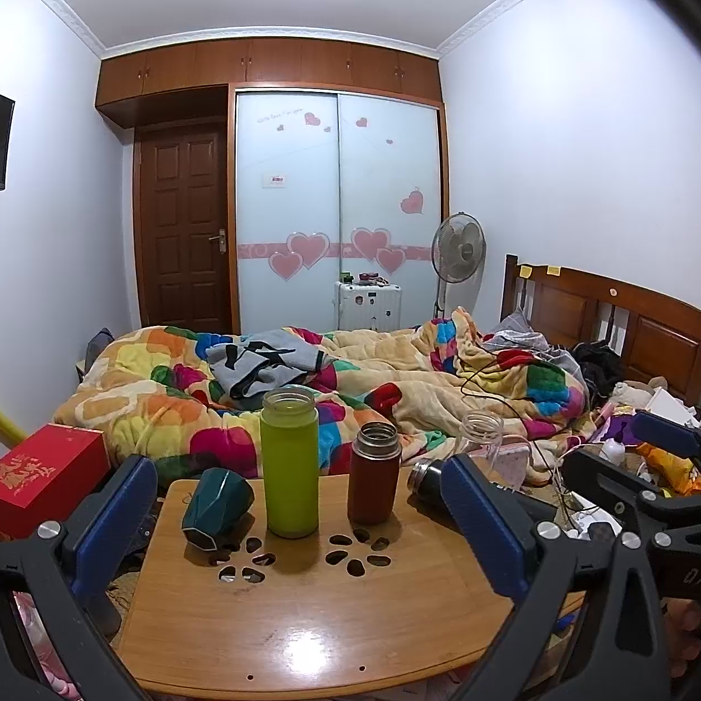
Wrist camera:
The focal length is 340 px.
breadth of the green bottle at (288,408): 59 millimeters
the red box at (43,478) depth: 418 millimeters
